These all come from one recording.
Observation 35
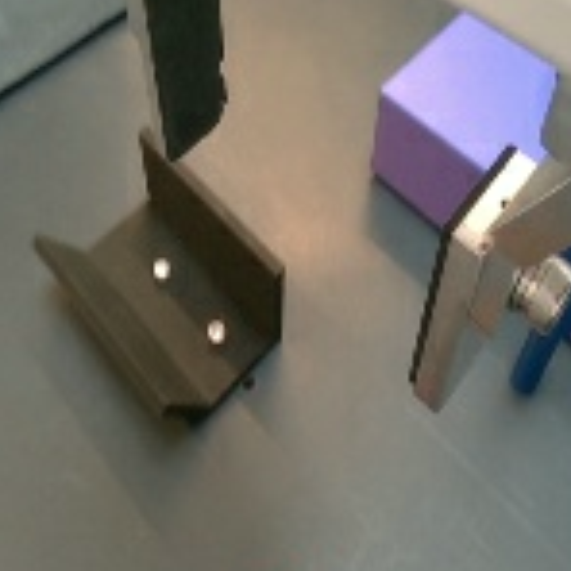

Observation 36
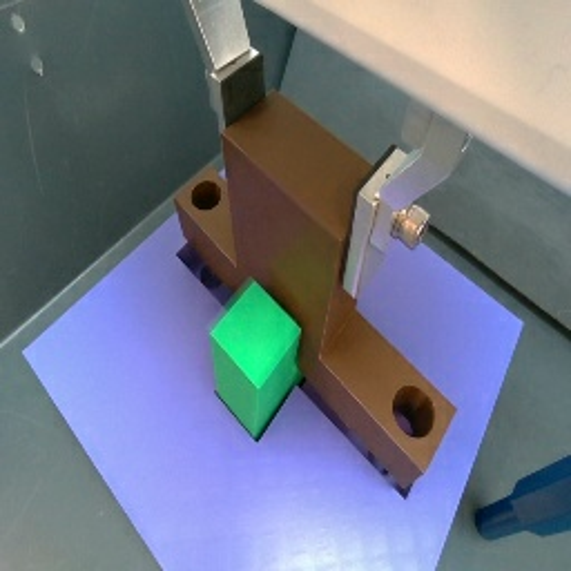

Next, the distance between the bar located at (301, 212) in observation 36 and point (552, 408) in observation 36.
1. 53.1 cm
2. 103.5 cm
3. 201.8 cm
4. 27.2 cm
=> 4
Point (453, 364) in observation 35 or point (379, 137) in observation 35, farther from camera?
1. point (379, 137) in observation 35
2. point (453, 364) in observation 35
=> 1
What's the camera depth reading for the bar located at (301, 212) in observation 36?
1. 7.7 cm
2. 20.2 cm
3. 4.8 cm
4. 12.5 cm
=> 4
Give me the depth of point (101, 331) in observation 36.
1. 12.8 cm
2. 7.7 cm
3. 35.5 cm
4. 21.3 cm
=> 4
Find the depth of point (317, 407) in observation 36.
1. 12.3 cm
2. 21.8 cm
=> 2
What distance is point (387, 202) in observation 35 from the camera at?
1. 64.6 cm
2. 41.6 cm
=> 2
